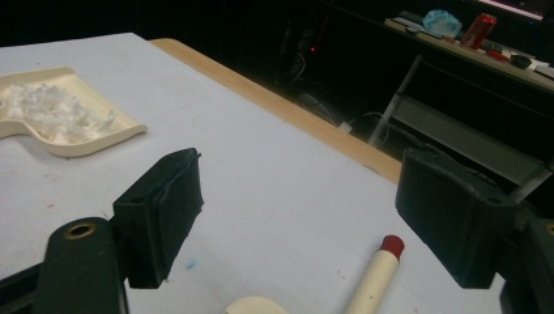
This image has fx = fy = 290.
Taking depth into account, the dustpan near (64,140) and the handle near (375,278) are thirty-four centimetres apart.
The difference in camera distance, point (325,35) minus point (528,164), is fifty-one centimetres.
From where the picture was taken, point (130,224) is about seven centimetres away.
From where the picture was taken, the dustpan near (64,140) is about thirty centimetres away.
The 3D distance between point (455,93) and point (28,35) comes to one hundred seventy-six centimetres.
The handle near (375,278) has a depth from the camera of twenty-five centimetres.
